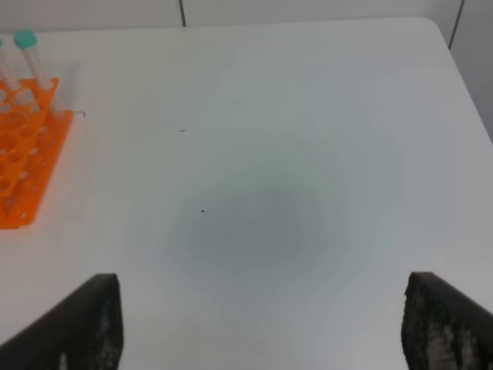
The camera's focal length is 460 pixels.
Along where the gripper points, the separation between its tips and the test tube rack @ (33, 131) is 37.0cm.
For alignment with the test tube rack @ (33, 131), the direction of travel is left.
